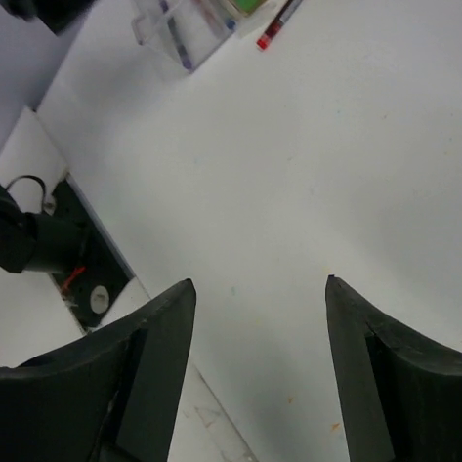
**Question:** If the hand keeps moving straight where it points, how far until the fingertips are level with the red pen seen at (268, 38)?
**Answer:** 27.9 centimeters

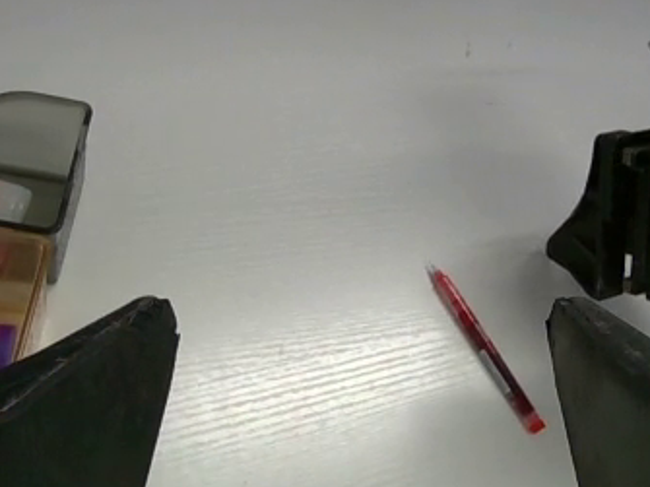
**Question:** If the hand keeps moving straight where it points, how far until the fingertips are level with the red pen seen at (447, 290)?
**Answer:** 18.9 centimeters

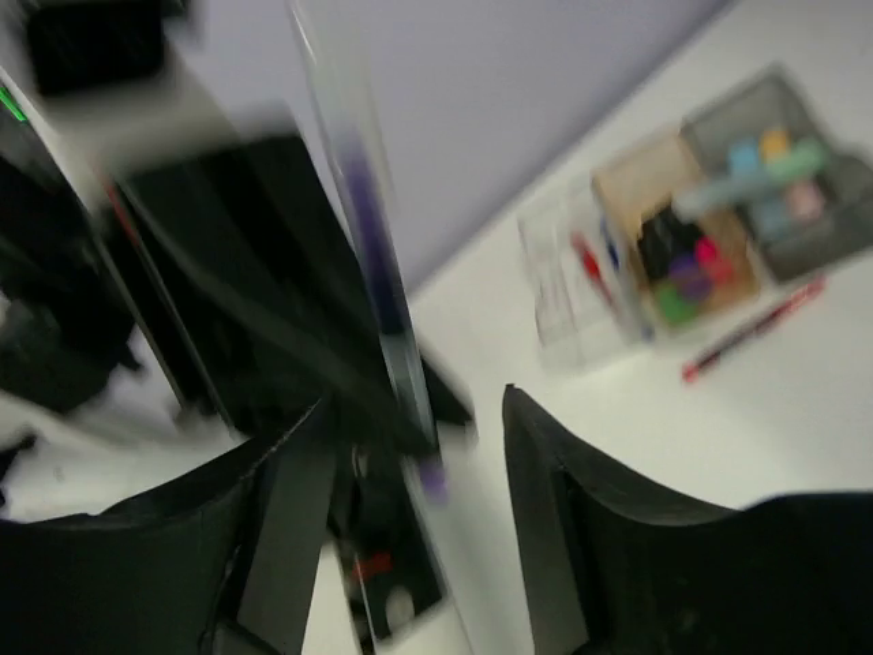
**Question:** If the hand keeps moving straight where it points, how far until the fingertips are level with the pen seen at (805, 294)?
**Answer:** 18.3 centimeters

